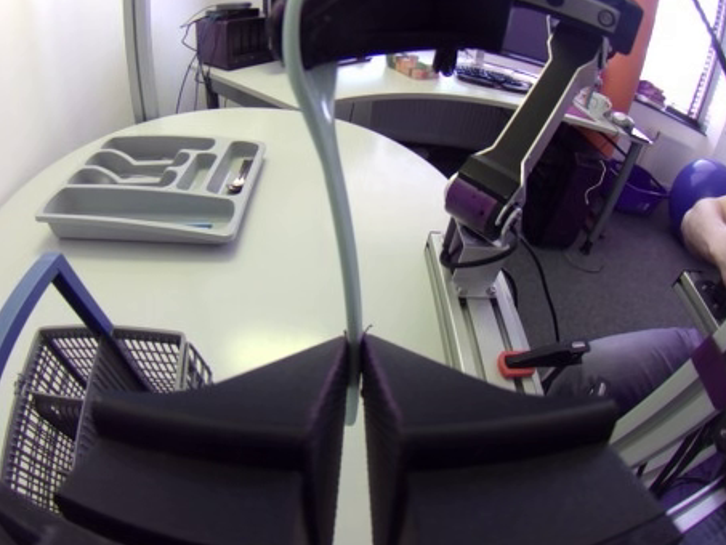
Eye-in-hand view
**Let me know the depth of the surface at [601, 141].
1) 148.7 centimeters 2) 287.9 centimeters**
1) 148.7 centimeters

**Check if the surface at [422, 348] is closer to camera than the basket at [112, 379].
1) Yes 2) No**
2) No

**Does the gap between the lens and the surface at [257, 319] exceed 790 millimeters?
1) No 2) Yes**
1) No

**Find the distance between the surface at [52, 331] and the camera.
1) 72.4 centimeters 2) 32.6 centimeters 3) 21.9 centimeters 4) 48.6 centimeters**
3) 21.9 centimeters

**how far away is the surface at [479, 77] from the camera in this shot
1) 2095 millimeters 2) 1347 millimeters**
2) 1347 millimeters

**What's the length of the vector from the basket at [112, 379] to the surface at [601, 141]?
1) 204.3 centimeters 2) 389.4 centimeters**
1) 204.3 centimeters

